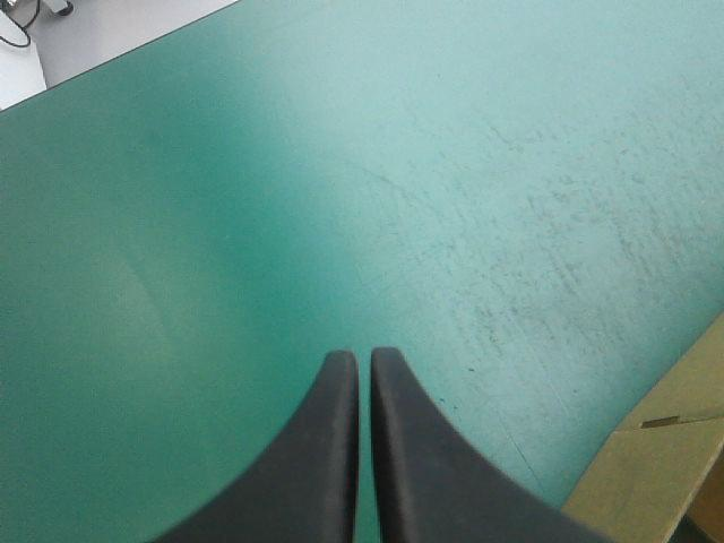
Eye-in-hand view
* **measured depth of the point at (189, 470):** 16.1 inches
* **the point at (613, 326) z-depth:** 15.4 inches
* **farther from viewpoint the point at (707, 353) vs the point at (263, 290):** the point at (263, 290)
